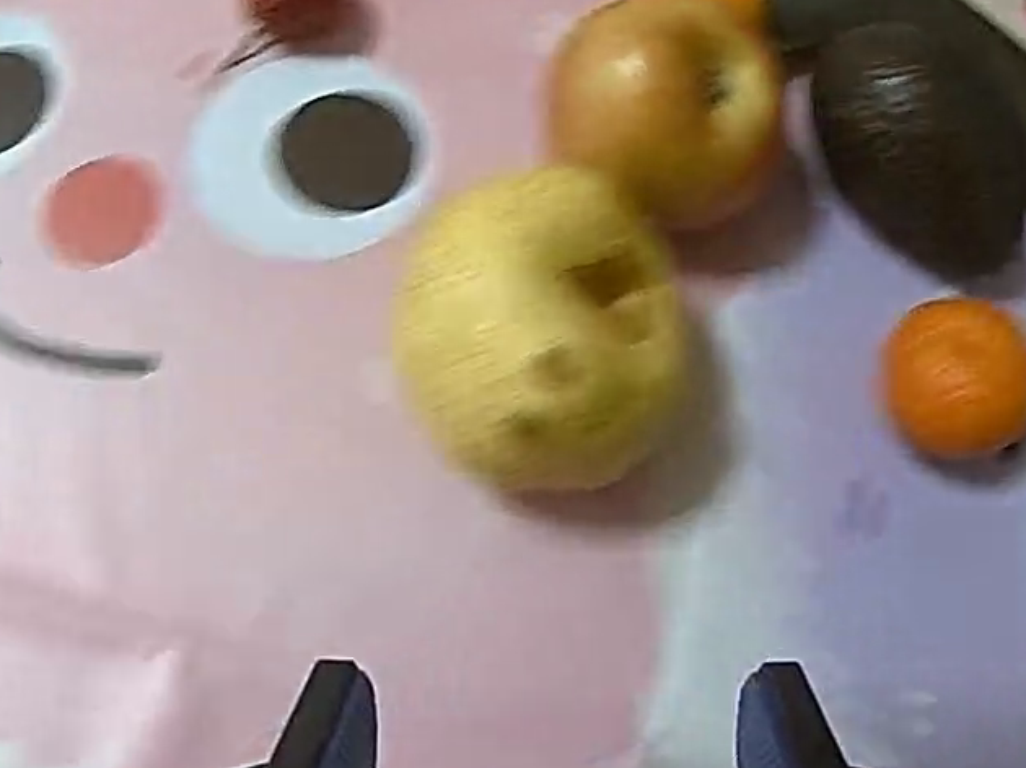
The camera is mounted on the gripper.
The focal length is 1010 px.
Can you tell me whether the tangerine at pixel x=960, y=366 or the yellow pear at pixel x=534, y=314 is smaller in real life?
[a] the yellow pear [b] the tangerine
Answer: b
Which way, left or right, should the tangerine be dragged across the image to reach the yellow pear?
[a] left [b] right
Answer: a
